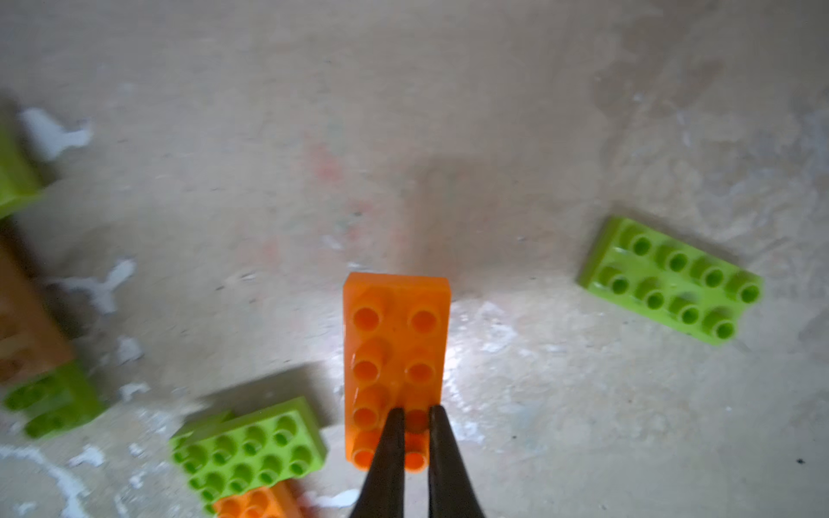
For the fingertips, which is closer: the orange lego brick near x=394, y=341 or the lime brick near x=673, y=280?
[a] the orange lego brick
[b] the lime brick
a
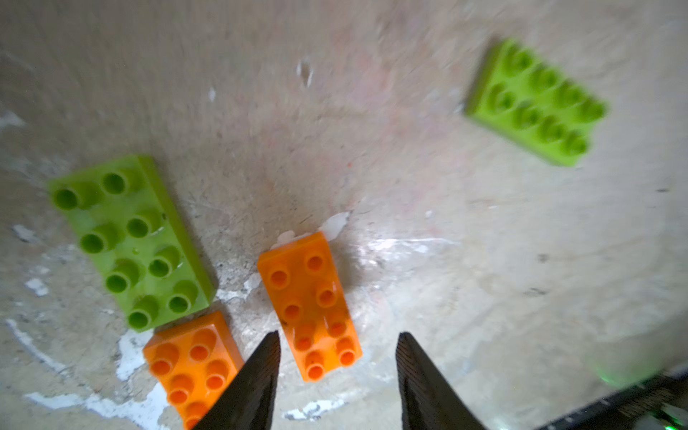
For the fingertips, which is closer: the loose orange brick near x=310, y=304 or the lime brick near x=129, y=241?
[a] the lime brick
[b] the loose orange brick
b
